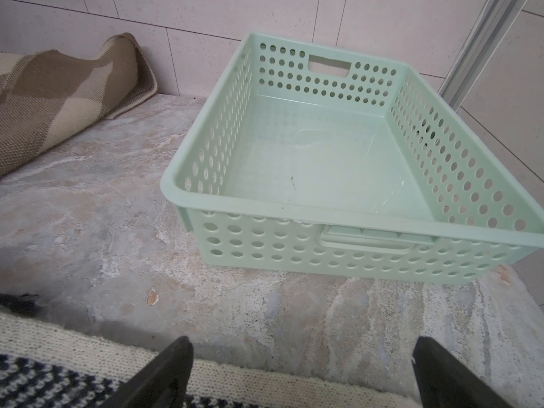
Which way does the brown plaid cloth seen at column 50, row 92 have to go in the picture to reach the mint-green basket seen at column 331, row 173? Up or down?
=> Down
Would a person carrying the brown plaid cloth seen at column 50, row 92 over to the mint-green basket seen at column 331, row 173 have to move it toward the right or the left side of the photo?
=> Right
